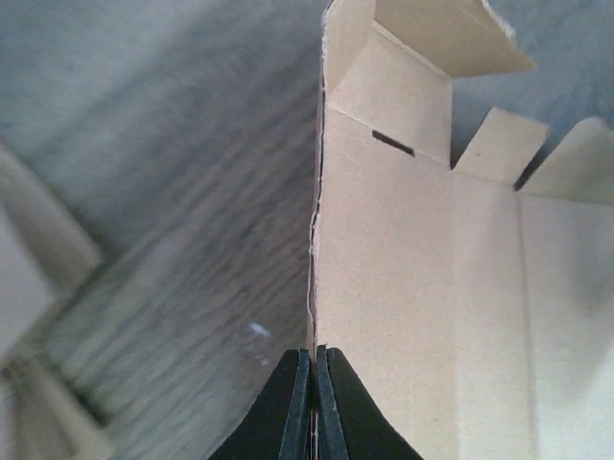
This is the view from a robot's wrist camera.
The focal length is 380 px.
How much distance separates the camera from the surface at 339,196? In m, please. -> ~0.171 metres
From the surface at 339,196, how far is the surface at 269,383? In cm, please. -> ~11.0 centimetres
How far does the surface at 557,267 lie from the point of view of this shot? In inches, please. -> ~8.9 inches
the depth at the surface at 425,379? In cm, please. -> ~18.3 centimetres
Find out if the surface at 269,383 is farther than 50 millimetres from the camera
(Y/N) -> Y
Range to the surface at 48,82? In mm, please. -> ~190 millimetres
